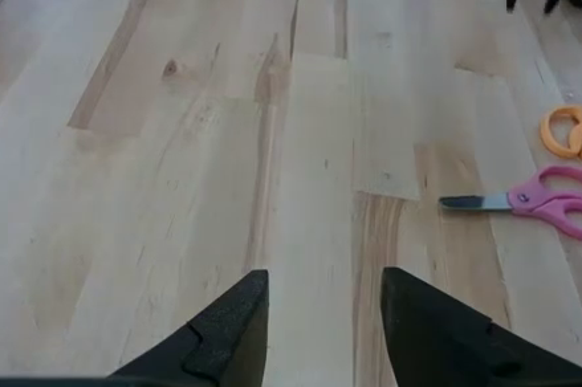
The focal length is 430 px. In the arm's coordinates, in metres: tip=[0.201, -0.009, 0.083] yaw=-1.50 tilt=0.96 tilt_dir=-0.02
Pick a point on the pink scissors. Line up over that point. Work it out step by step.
Pink scissors: pixel (532, 200)
Where the gripper would land: (281, 379)
Error right in the picture ≈ 0.154 m
Error up in the picture ≈ 0.108 m
Picture right, in the arm's axes = (cos(yaw), sin(yaw)) = (cos(-1.50), sin(-1.50)) = (0.071, -0.997)
Picture up, in the arm's axes = (-sin(yaw), cos(yaw)) = (0.997, 0.071)
Move = error right * picture right + error up * picture up = 0.154 * (0.071, -0.997) + 0.108 * (0.997, 0.071) = (0.119, -0.146) m
Target = tip + move = (0.201, -0.009) + (0.119, -0.146) = (0.320, -0.155) m
Distance to move = sqrt(0.119^2 + (-0.146)^2) = 0.188 m
Lined up to begin with (within 0.02 m)? 0.188 >= 0.02, so no
